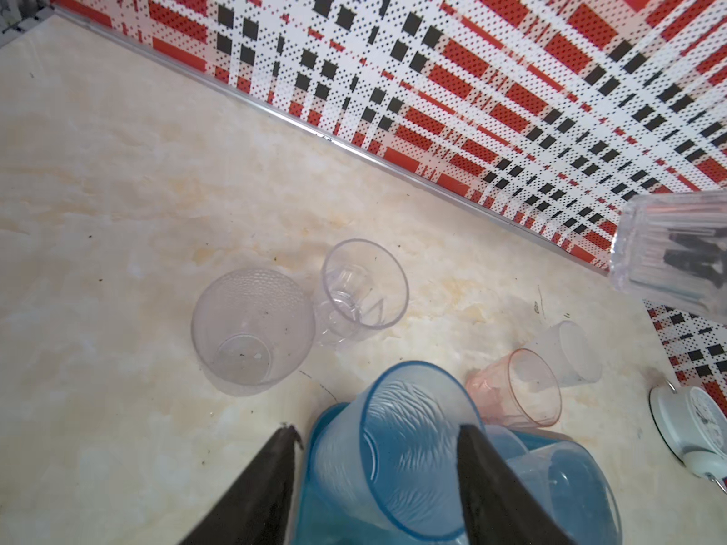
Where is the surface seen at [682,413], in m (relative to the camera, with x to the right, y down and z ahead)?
(0.514, 0.213, 0.473)

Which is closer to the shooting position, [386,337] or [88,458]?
[88,458]

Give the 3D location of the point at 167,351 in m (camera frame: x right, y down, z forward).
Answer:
(-0.165, 0.062, 0.266)

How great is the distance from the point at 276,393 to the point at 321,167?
29.2 cm

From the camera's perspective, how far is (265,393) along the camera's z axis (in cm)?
28.1

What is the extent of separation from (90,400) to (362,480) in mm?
215

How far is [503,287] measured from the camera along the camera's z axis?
1.620 ft

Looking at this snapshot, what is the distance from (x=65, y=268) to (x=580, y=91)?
0.639 m

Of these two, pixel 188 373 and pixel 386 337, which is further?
pixel 386 337

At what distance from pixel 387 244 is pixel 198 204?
23.5 cm

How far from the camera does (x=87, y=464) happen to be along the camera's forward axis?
0.217 metres

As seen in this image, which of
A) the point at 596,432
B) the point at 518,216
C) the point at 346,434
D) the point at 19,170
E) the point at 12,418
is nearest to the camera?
the point at 346,434

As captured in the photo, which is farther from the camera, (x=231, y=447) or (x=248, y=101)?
(x=248, y=101)

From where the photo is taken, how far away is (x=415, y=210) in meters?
0.491

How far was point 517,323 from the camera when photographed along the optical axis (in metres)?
0.468

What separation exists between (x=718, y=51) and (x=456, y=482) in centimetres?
58.9

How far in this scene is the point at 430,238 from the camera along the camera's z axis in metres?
0.474

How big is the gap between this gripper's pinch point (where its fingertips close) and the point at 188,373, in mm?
228

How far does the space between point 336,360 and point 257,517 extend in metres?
0.258

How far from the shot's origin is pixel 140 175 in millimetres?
327

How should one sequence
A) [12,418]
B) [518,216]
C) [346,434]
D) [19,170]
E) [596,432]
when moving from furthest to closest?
[518,216]
[596,432]
[19,170]
[12,418]
[346,434]

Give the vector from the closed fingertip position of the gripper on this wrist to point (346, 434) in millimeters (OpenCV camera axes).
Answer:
(-14, 38, 82)

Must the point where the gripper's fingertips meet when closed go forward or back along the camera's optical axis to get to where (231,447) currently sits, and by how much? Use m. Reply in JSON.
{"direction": "forward", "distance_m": 0.157}

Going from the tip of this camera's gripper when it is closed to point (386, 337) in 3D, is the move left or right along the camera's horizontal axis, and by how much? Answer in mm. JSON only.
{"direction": "right", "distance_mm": 25}

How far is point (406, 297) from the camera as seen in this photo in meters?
0.282

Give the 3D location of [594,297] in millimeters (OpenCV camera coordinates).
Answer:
(468, 47, 602)

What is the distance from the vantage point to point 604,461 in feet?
1.355
